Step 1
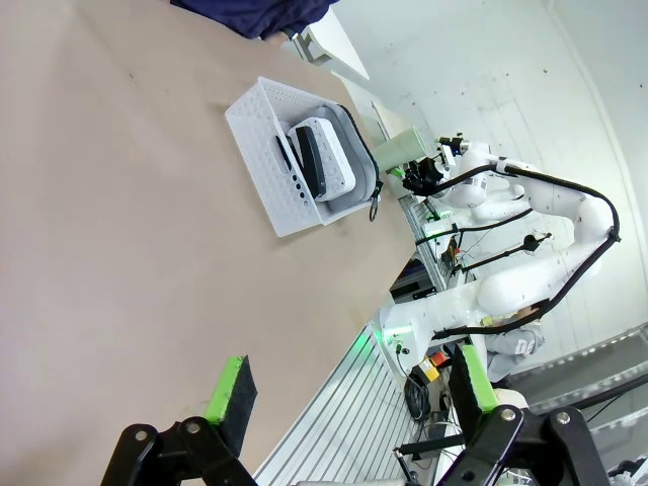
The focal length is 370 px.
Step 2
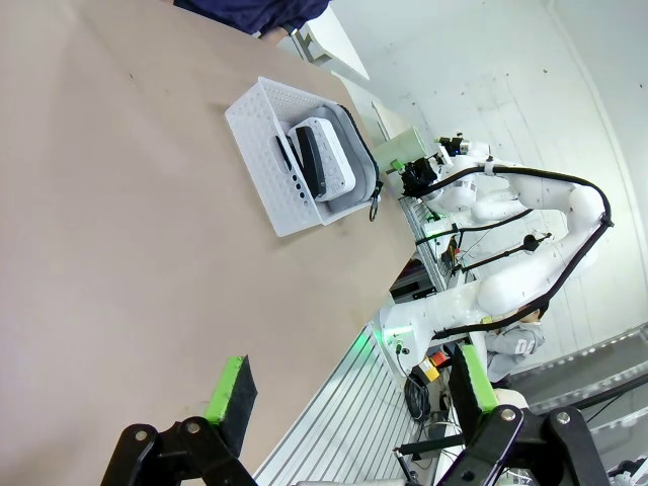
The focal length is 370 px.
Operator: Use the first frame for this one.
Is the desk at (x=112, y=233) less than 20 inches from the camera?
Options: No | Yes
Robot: Yes
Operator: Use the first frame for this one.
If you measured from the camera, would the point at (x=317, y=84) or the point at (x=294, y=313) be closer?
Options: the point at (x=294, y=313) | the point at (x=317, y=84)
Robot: the point at (x=294, y=313)
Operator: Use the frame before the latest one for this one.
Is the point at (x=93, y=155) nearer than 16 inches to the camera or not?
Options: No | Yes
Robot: Yes
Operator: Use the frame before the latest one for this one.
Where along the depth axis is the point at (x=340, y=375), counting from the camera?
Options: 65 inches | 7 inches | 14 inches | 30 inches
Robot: 30 inches
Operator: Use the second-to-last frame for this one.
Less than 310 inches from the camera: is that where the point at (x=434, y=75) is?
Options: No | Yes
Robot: Yes
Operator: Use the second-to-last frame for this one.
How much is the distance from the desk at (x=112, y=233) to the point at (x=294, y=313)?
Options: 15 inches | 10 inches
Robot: 10 inches
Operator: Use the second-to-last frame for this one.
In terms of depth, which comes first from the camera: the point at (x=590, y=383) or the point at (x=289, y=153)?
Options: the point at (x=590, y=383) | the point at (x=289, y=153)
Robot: the point at (x=289, y=153)
